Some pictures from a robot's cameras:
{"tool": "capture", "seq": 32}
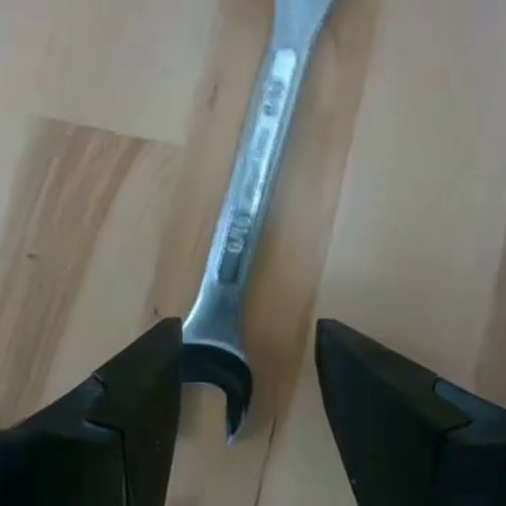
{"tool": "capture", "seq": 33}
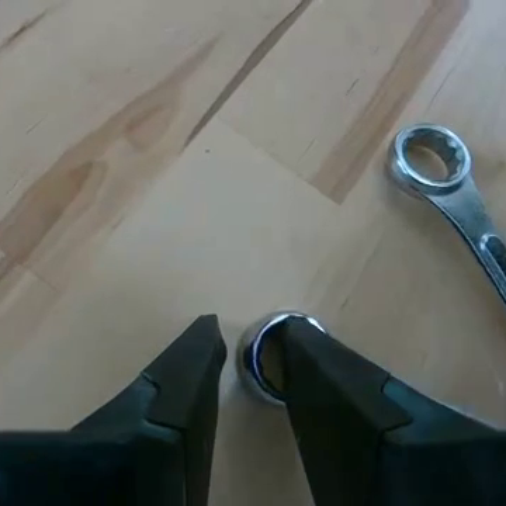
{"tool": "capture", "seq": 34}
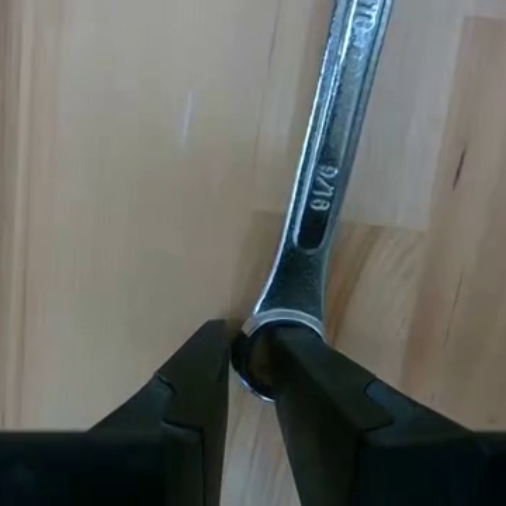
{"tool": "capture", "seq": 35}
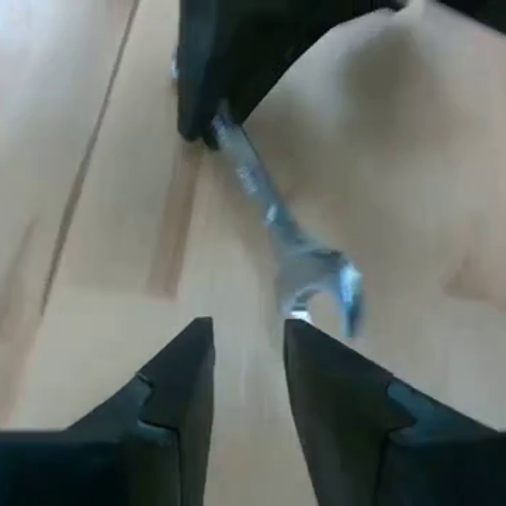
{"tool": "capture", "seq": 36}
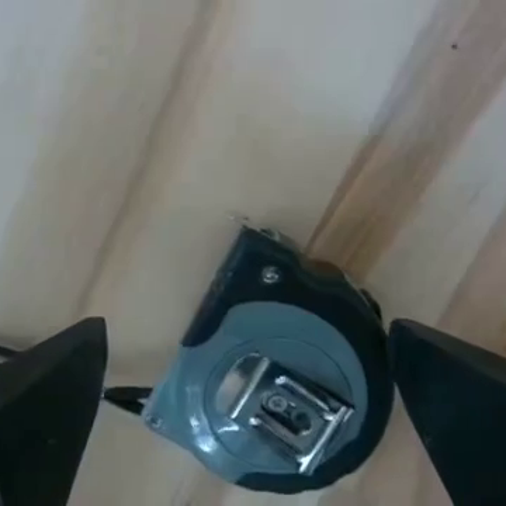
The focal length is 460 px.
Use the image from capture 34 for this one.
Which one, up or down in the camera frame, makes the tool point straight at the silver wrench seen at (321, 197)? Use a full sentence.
In my own camera frame, to point at the silver wrench seen at (321, 197) I have to go up.

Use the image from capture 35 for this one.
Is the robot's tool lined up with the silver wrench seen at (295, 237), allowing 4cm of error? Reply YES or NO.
YES

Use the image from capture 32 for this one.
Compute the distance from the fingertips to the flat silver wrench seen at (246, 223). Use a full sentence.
Measured at the fingertips, my distance to the flat silver wrench seen at (246, 223) is 2.8cm.

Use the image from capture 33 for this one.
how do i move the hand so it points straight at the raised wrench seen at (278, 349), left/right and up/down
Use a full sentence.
For the TCP to aim directly at the raised wrench seen at (278, 349), the required in-plane correction is 0.6cm right and 0.1cm down.

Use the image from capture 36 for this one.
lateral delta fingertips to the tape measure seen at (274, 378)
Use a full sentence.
The left/right gap between the gripper fingers and the tape measure seen at (274, 378) measures 0.7cm right.

